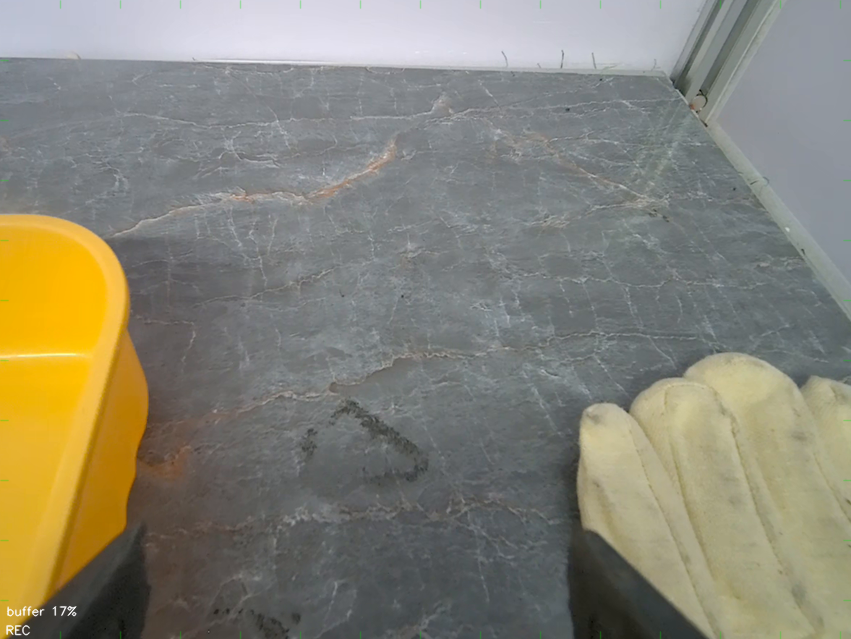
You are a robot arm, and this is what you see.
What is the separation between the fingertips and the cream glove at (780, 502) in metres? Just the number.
0.165
